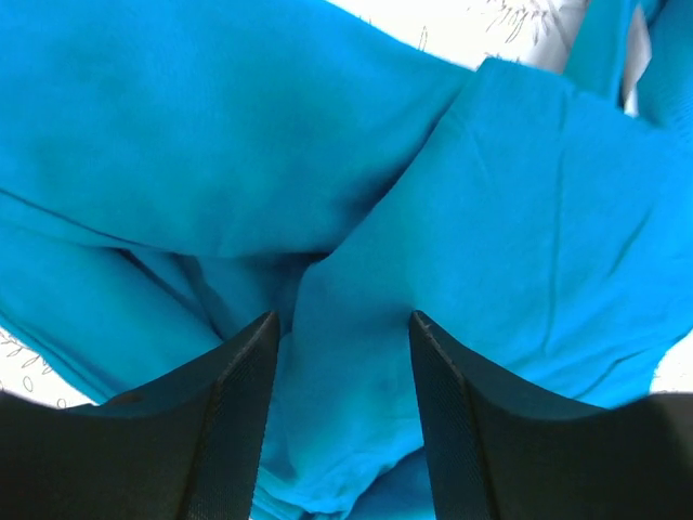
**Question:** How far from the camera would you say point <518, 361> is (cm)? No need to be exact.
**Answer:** Roughly 15 centimeters

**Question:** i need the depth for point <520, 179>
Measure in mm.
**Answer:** Roughly 131 millimeters

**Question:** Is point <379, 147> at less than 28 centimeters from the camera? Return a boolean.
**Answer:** True

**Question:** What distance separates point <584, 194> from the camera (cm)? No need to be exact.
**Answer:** Roughly 13 centimeters

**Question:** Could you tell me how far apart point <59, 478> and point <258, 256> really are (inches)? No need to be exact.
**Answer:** Roughly 5 inches

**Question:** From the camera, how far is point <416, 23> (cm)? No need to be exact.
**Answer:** Roughly 15 centimeters

